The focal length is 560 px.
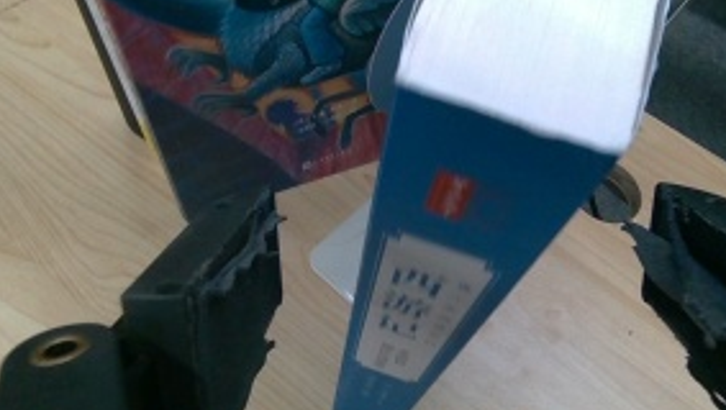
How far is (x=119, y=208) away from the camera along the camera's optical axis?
32.5 cm

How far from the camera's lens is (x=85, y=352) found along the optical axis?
0.065m

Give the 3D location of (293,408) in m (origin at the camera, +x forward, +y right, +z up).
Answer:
(0.277, -0.032, -0.098)

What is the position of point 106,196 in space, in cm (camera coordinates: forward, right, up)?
(32.8, -14.3, 0.5)

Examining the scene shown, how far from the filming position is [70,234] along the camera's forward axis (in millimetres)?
315

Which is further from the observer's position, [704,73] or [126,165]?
[704,73]

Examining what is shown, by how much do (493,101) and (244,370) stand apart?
0.053m

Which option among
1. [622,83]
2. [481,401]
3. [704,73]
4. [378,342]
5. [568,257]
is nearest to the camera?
[622,83]

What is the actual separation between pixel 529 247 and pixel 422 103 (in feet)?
0.103

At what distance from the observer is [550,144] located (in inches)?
2.45

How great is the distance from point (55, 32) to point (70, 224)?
0.496ft

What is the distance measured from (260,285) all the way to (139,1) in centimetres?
15.0

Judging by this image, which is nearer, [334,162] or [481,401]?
[481,401]

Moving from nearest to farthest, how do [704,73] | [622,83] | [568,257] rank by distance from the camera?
[622,83] → [568,257] → [704,73]

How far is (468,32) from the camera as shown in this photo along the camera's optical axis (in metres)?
0.066

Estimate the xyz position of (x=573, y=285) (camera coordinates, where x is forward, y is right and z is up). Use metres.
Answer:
(0.318, 0.123, -0.047)

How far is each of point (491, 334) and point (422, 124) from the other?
25.5 centimetres

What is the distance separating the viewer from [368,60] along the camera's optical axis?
0.289 meters

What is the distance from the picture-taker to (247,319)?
3.41 inches

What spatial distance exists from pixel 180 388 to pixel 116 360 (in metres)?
0.010

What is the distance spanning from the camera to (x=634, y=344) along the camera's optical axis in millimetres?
303

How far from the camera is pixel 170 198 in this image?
330 millimetres

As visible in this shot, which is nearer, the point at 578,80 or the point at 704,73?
the point at 578,80
